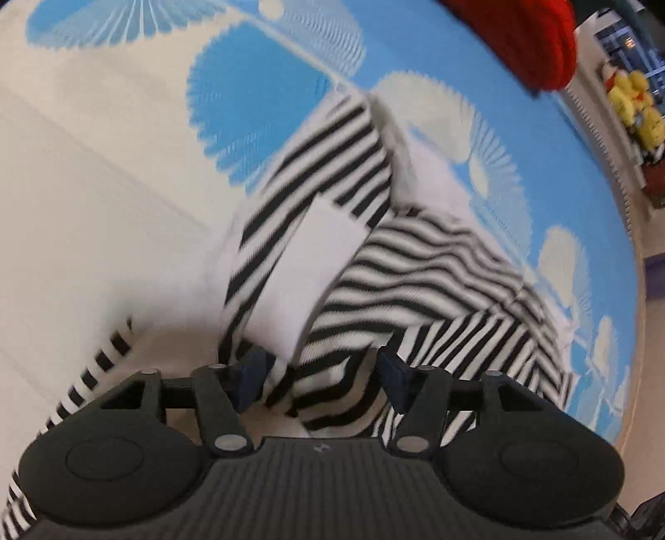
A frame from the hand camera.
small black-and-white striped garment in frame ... yes
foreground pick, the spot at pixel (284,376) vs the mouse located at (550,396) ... not in view
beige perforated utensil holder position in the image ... not in this picture
